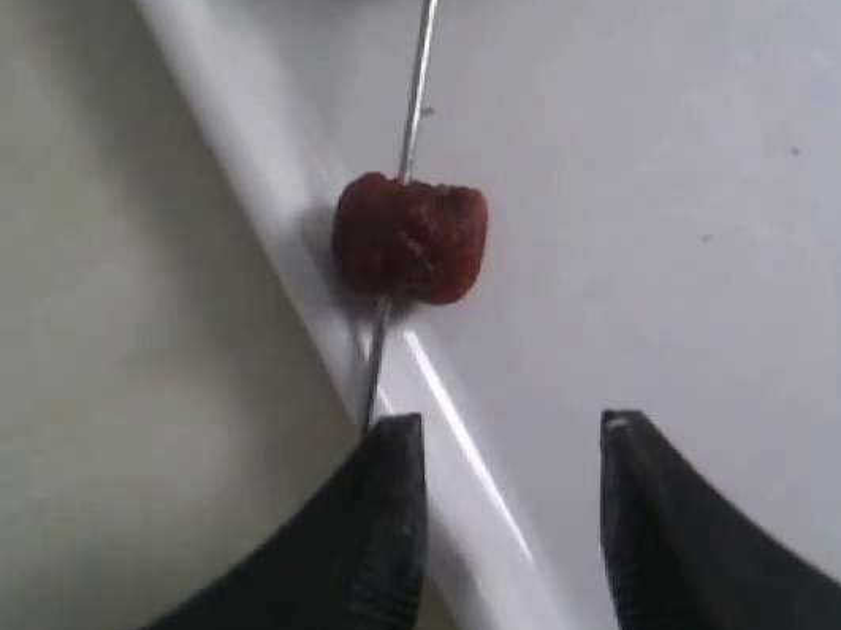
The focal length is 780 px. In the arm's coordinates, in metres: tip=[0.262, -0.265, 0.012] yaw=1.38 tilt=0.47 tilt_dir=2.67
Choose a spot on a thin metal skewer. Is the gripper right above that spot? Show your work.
Thin metal skewer: pixel (428, 24)
Spot straight below the gripper: (491, 443)
Offset right in the picture ≈ -0.013 m
Offset up in the picture ≈ 0.083 m
Picture right, in the arm's axes = (cos(yaw), sin(yaw)) = (cos(1.38), sin(1.38)) = (0.190, 0.982)
Picture up, in the arm's axes = (-sin(yaw), cos(yaw)) = (-0.982, 0.190)
Move = offset right × picture right + offset up × picture up = -0.013 × (0.190, 0.982) + 0.083 × (-0.982, 0.190) = (-0.084, 0.003) m
New position = tip + move = (0.262, -0.265) + (-0.084, 0.003) = (0.178, -0.262) m
Length of the move = √((-0.084)² + 0.003²) = 0.084 m
Lined up (within 0.02 m)? 0.084 ≥ 0.02, so no
